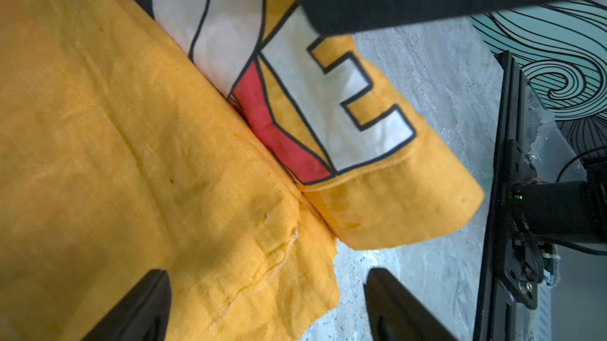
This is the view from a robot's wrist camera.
aim check on the cloth at (x=86, y=170), tolerance 5 cm
Nope.
How much reach is still needed along the approach axis to get level with the cloth at (x=86, y=170)?
4.3 cm.
